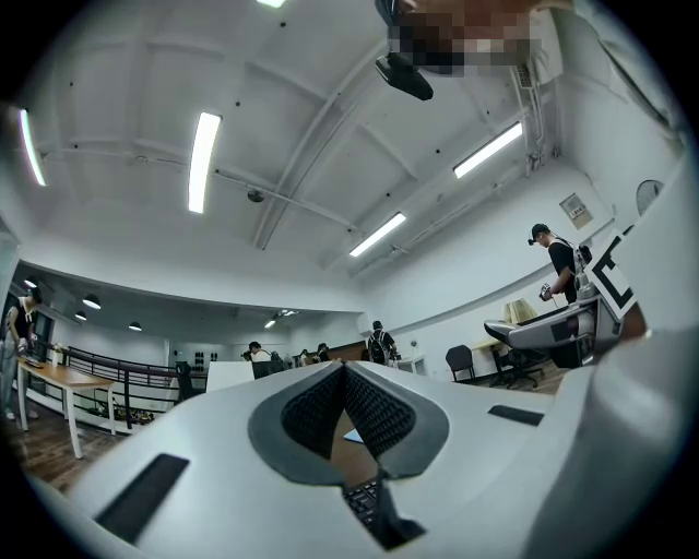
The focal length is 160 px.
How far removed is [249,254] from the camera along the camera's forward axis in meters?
3.15

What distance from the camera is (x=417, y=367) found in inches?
138.70

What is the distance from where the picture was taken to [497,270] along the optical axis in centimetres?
252.1

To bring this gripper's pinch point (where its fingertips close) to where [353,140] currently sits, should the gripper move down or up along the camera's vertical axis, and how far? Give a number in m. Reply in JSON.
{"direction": "up", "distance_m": 2.037}

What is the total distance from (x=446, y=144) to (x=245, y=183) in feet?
10.01

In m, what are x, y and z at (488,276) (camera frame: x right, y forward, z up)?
(2.720, 2.636, 0.055)

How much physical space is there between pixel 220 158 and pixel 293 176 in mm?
1163

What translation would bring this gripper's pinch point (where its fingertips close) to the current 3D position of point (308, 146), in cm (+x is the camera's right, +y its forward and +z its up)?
(-57.6, 181.4, 193.6)

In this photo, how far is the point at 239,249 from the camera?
9.935 ft

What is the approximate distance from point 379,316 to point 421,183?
3420 millimetres

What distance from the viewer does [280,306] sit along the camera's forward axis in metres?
3.20

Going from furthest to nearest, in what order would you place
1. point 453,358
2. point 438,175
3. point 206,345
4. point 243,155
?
point 206,345, point 453,358, point 438,175, point 243,155

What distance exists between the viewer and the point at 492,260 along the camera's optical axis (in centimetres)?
260.9

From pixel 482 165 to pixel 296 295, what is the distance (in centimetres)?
457.1

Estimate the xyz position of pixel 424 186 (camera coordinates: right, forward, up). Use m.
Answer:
(1.261, 2.393, 1.564)

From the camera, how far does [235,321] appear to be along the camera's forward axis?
5036 millimetres

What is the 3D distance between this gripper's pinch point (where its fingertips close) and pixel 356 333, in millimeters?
5531

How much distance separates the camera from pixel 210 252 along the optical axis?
8.457ft

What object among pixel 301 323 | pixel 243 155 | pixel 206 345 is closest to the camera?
pixel 243 155

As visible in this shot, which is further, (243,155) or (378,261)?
(378,261)

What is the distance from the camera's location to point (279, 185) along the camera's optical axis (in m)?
2.20

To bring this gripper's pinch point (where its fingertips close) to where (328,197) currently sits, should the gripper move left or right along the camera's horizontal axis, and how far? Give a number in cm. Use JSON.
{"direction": "left", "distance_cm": 37.6}

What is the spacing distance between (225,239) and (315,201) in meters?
2.01

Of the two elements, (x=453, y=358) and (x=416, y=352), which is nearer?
(x=453, y=358)

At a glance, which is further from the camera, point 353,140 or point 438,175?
point 438,175

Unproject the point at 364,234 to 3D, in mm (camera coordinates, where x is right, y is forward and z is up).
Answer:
(329, 3407, 965)

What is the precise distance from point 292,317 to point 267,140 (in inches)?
225.16
